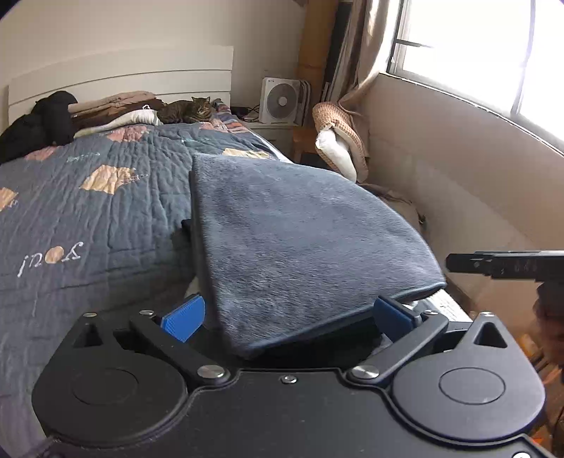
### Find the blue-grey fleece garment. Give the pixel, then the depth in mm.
(300, 232), 337 millimeters

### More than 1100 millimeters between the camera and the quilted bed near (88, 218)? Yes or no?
No

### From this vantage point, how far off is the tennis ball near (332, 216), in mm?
The camera can't see the tennis ball from here.

